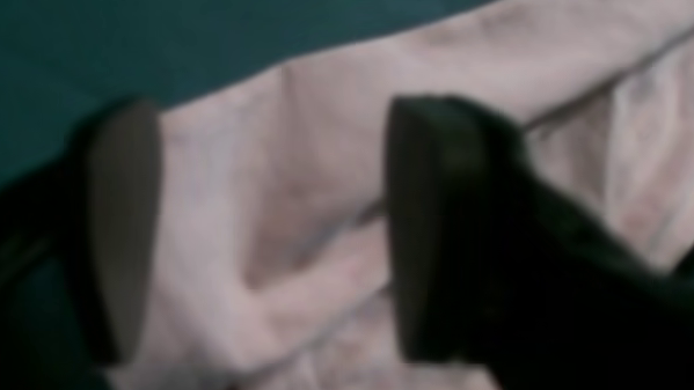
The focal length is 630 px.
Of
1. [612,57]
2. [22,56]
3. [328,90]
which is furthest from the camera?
[612,57]

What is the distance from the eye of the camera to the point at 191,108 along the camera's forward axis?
0.610 ft

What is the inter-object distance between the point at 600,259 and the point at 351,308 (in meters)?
0.157

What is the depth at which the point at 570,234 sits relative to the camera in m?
0.077

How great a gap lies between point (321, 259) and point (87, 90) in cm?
9.2

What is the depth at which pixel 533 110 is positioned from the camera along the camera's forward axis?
26.3 centimetres

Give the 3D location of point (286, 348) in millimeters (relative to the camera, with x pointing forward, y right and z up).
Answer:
(198, -20, -49)

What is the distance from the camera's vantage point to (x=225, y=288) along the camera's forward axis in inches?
6.94

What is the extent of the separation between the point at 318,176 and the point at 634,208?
0.712 ft

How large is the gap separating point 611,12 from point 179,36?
0.694 ft

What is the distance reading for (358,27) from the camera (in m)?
0.231

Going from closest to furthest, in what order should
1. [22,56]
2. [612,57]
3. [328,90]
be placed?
[22,56]
[328,90]
[612,57]

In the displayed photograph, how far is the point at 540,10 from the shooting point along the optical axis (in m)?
0.278

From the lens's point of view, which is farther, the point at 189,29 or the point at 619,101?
the point at 619,101

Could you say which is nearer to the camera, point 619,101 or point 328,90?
point 328,90

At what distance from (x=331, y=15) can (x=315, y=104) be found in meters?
0.037

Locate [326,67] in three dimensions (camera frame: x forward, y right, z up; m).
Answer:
(0.214, -0.008, 0.043)

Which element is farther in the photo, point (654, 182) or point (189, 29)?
point (654, 182)

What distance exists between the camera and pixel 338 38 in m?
0.225

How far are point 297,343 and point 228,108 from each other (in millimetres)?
78

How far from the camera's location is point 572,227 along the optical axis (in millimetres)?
79

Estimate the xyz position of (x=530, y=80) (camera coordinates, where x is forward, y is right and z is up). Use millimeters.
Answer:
(265, 74, 47)

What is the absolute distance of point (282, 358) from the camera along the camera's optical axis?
0.646ft
